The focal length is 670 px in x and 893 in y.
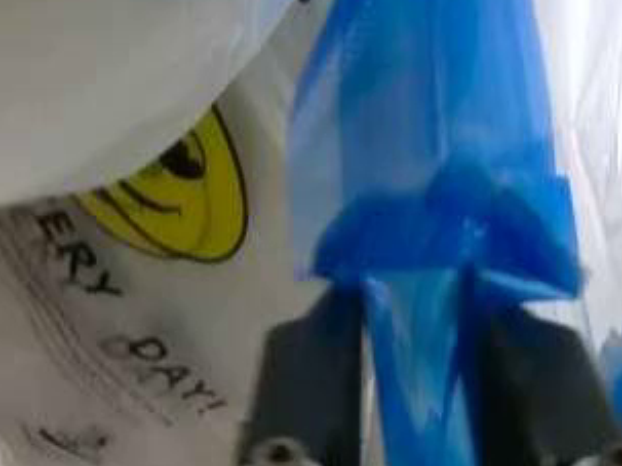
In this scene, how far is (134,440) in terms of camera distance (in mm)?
330

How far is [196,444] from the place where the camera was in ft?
1.09

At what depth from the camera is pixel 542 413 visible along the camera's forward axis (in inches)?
3.72

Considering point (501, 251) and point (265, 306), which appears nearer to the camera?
point (501, 251)

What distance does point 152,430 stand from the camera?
12.83 inches

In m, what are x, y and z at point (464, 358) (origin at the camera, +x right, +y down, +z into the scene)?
(0.028, 0.017, 0.119)

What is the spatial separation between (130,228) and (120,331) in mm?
44

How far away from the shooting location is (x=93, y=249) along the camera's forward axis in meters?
0.27

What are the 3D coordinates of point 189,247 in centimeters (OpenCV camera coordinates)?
(-4.8, 0.5, 27.3)

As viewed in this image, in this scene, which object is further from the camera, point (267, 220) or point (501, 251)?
point (267, 220)

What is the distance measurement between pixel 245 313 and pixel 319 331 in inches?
7.04

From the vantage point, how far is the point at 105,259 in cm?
27.6

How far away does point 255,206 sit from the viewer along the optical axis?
265 mm

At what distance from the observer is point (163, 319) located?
29.1cm

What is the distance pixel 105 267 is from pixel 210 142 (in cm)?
6.4

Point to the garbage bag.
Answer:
(434, 130)

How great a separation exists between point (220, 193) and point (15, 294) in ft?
0.34
